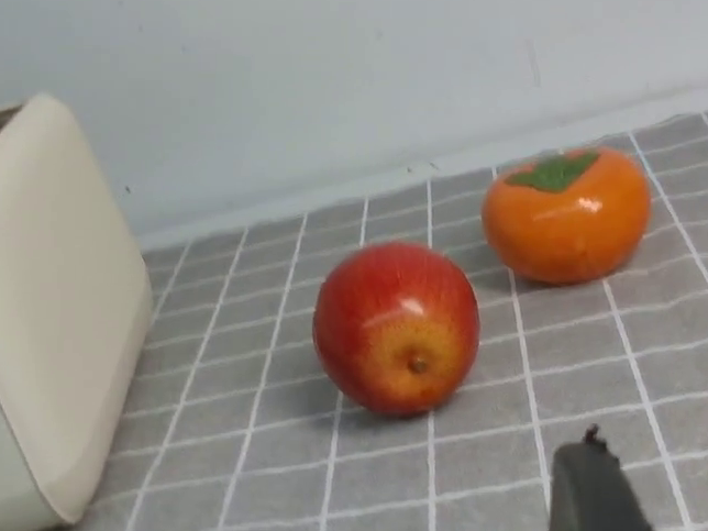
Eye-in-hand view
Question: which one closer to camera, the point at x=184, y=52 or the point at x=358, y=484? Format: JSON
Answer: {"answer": "point at x=358, y=484"}

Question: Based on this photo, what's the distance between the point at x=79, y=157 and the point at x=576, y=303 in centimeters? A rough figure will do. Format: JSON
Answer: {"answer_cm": 29}

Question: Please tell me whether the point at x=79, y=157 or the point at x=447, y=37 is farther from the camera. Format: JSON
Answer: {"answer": "point at x=447, y=37"}

